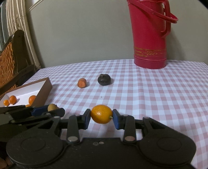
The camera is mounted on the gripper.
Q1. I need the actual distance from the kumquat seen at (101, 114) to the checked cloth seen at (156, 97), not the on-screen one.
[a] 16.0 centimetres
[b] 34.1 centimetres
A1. a

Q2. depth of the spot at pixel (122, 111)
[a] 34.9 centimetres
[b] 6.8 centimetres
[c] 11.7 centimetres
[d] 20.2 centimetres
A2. d

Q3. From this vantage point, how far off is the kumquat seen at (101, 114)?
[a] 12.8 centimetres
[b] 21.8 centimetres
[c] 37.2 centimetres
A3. a

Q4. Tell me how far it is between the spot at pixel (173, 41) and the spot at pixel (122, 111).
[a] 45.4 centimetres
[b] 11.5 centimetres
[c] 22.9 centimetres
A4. a

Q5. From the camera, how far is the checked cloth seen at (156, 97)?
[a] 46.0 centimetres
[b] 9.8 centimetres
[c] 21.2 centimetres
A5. c

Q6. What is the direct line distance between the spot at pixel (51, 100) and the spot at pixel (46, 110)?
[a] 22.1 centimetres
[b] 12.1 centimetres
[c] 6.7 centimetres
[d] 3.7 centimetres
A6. b

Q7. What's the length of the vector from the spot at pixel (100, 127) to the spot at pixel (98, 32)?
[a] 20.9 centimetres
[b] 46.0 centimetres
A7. b

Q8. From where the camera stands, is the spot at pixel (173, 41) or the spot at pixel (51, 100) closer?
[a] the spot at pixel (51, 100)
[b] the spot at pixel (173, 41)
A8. a

